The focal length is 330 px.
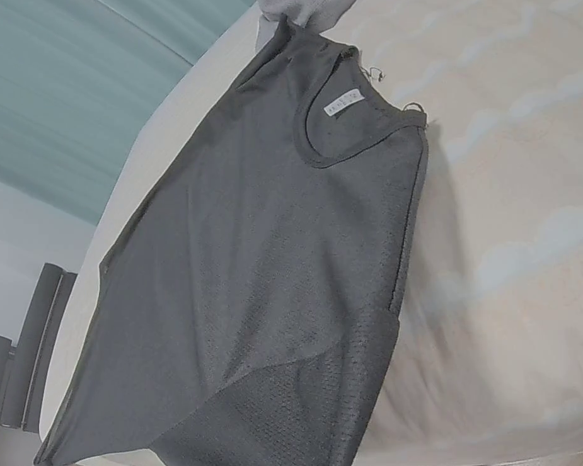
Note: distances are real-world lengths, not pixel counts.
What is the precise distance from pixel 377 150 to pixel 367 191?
3.1 centimetres

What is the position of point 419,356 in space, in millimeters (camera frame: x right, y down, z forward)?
(56, 52, 127)

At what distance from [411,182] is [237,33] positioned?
40.70 inches

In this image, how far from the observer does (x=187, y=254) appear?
1.048ft

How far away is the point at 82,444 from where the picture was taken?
0.989ft

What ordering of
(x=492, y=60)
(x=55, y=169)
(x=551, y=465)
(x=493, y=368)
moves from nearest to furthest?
1. (x=493, y=368)
2. (x=492, y=60)
3. (x=551, y=465)
4. (x=55, y=169)

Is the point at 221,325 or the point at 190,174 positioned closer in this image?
the point at 221,325

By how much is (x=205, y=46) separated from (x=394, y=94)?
175.8 centimetres

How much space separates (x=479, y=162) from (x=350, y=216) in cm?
7.2

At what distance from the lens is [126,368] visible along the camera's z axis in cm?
31.0

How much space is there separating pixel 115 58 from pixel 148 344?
1.941 meters

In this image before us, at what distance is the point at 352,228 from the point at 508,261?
0.079 metres

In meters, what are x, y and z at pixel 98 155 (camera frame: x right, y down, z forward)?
(-1.338, -0.592, 2.166)

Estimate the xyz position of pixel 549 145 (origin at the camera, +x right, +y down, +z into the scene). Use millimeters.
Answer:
(117, -47, 128)

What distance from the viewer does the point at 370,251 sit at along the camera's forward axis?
0.154 meters

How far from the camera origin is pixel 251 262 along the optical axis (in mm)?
227

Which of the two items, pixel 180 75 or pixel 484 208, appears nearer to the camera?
pixel 484 208

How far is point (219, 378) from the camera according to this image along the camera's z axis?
7.89 inches

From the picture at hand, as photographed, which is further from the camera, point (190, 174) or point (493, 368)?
point (190, 174)

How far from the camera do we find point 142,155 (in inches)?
42.01

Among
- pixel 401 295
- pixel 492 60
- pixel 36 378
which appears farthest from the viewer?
pixel 36 378

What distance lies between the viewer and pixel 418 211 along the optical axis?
0.520 feet

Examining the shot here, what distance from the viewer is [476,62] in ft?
0.623
